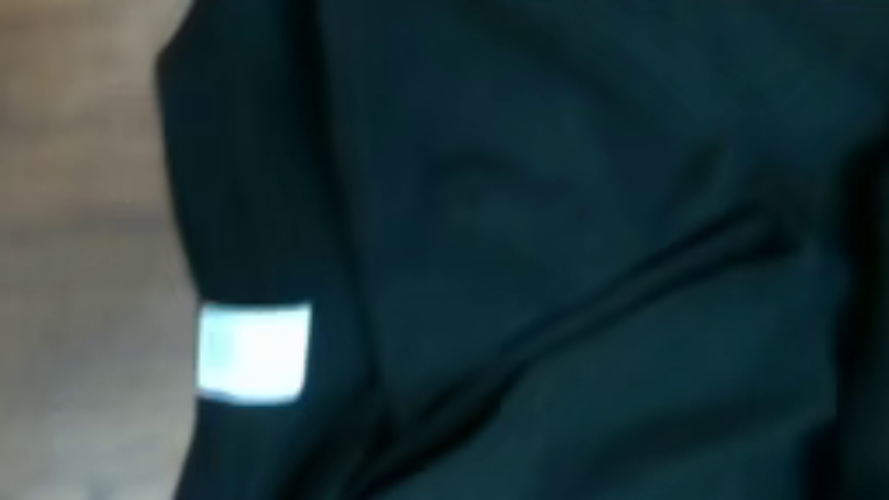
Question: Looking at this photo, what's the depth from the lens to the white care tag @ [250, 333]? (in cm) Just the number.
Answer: 34

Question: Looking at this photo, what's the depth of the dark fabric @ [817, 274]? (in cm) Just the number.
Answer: 34

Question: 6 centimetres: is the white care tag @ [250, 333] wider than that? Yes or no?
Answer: no

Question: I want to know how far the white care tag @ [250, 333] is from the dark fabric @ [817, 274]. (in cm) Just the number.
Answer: 17

